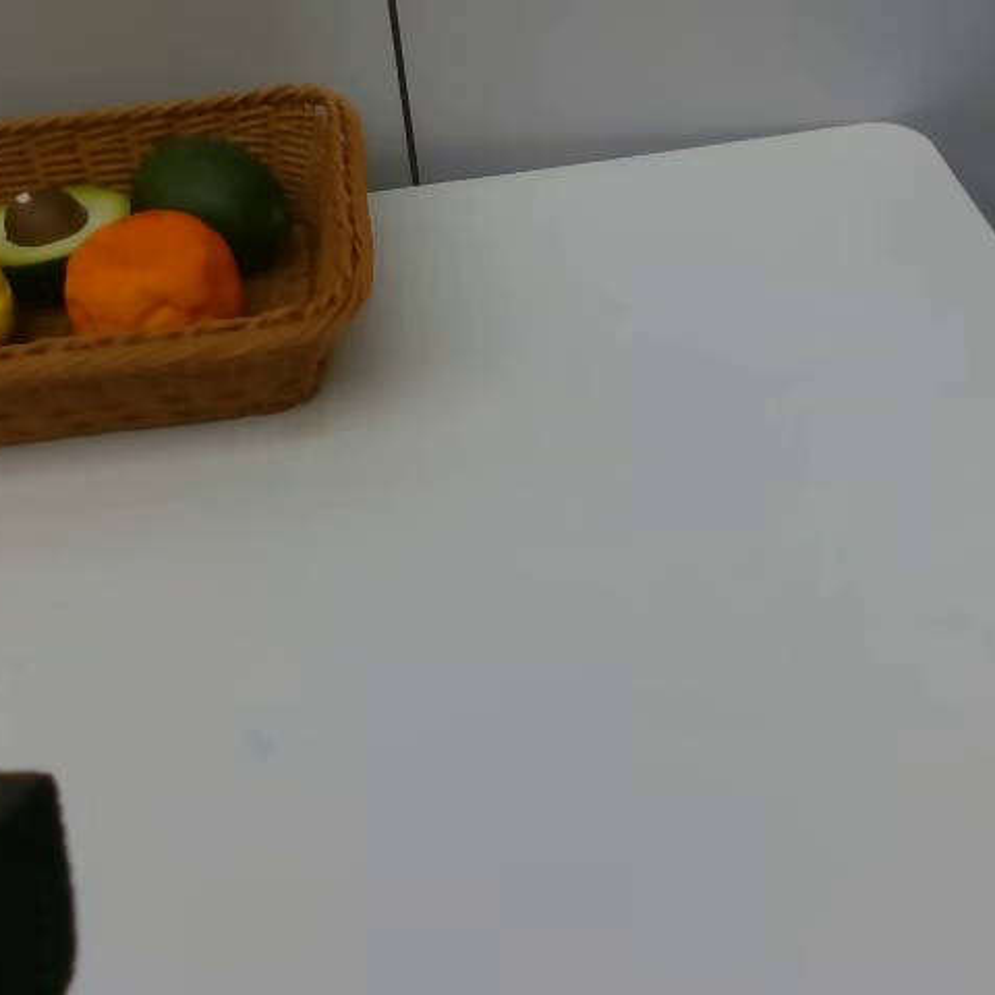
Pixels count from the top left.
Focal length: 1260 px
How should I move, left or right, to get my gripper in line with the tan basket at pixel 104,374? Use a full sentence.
Aligning the TCP with the tan basket at pixel 104,374 requires a shift to the left.
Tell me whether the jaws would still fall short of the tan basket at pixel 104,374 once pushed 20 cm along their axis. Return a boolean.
True
